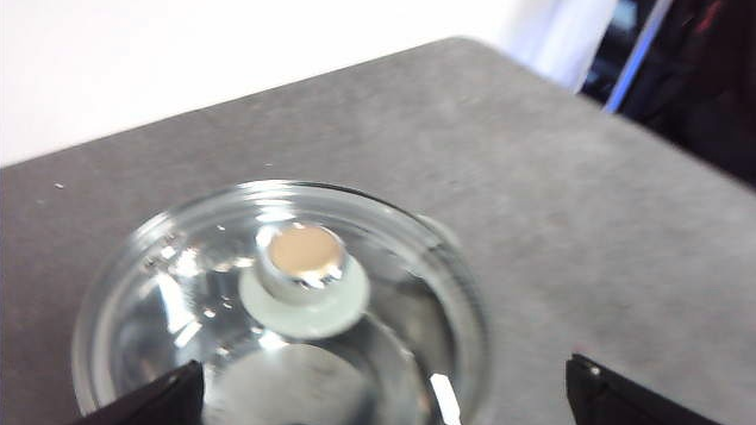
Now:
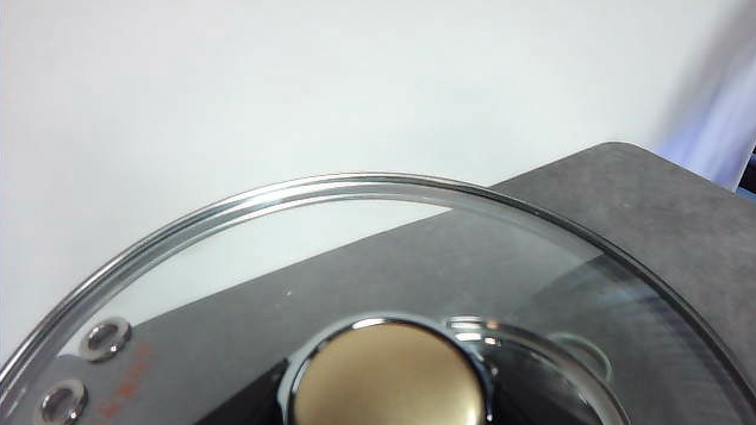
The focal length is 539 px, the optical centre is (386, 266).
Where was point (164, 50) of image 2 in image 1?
out of view
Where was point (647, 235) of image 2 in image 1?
[492, 130]
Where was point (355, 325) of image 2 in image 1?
moved
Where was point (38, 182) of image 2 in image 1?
out of view
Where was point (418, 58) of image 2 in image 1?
out of view
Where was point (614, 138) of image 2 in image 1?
[465, 31]
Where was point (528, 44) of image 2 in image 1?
out of view
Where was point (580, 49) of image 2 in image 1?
out of view
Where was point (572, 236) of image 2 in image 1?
moved
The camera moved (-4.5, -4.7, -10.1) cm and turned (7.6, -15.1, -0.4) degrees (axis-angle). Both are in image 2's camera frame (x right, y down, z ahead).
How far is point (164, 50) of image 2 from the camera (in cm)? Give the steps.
Match in image 1: out of view, so can't triangulate
Estimated depth ≈ 53.3 cm
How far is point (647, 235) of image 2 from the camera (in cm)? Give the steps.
Match in image 1: (492, 130)
Lens distortion: small
Without the rotation = (492, 130) rotated by (-7.6, 15.1, 0.4) degrees = (648, 197)
Shift in y = 197 − 235 = -38 px
Pixels from centre = 197 − 266 = -69 px
Depth = (focal length × move down − pixels from centre × move ahead) ÷ shift = (539 × (-4.7) − (-69) × (-10.1)) ÷ (-38) = (-2533.3 − 696.9) ÷ (-38) = -3230.2 ÷ (-38) = 85.0 cm
